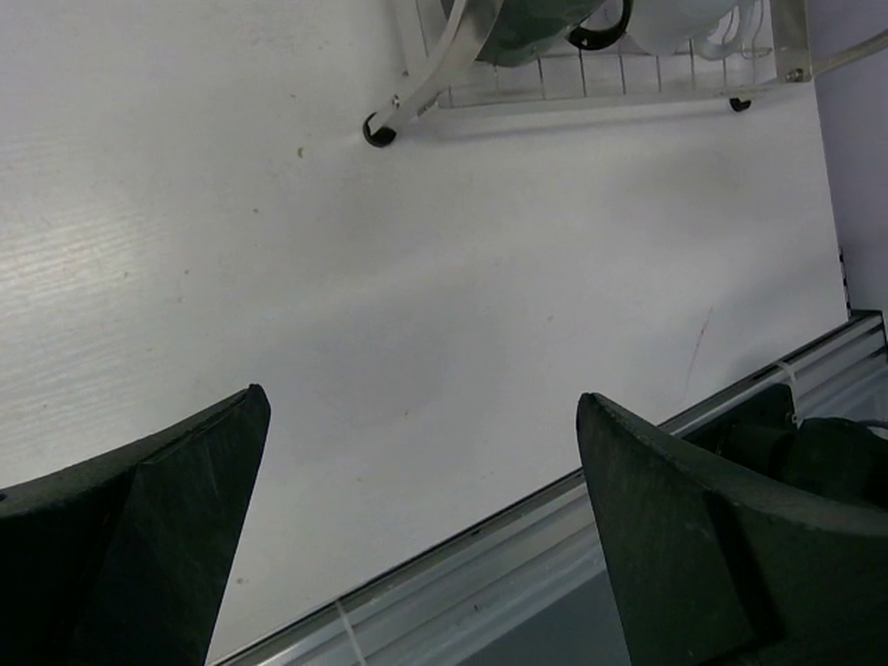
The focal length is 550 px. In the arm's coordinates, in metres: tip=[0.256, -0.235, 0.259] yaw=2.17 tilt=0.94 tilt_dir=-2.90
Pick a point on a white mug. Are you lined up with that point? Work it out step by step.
White mug: at (663, 24)
Spot straight below the gripper: (282, 353)
Offset right in the image ~ 0.261 m
Offset up in the image ~ 0.244 m
Image right, in the arm's axes = (cos(yaw), sin(yaw)) = (cos(2.17), sin(2.17)) = (-0.564, 0.826)
Image up, in the arm's axes = (-sin(yaw), cos(yaw)) = (-0.826, -0.564)
Move = offset right * image right + offset up * image up = 0.261 * (-0.564, 0.826) + 0.244 * (-0.826, -0.564) = (-0.349, 0.078) m
Goal = tip + move = (0.256, -0.235) + (-0.349, 0.078) = (-0.093, -0.157) m
Distance to move = sqrt((-0.349)**2 + 0.078**2) = 0.358 m
Lined up (within 0.02 m)? 0.358 >= 0.02, so no
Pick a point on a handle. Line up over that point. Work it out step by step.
Handle: at (708, 49)
Spot straight below the gripper: (282, 353)
Offset right in the image ~ 0.318 m
Offset up in the image ~ 0.243 m
Image right, in the arm's axes = (cos(yaw), sin(yaw)) = (cos(2.17), sin(2.17)) = (-0.564, 0.826)
Image up, in the arm's axes = (-sin(yaw), cos(yaw)) = (-0.826, -0.564)
Move = offset right * image right + offset up * image up = 0.318 * (-0.564, 0.826) + 0.243 * (-0.826, -0.564) = (-0.380, 0.126) m
Goal = tip + move = (0.256, -0.235) + (-0.380, 0.126) = (-0.124, -0.109) m
Distance to move = sqrt((-0.380)**2 + 0.126**2) = 0.400 m
Lined up already (within 0.02 m)? 0.400 >= 0.02, so no
